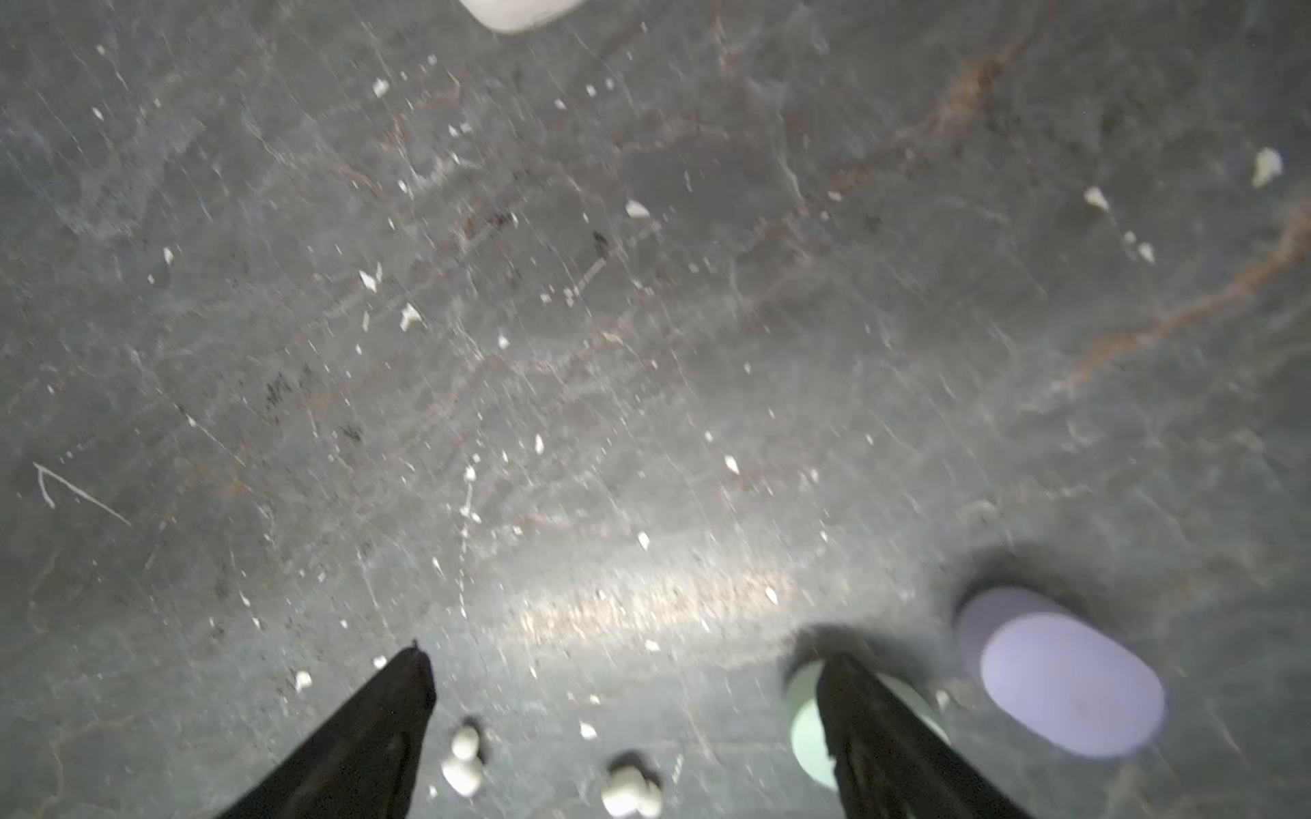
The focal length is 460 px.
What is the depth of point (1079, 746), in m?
0.161
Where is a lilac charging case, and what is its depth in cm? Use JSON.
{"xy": [1058, 675], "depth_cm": 15.9}
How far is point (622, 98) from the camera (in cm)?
18.1
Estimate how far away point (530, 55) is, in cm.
18.5
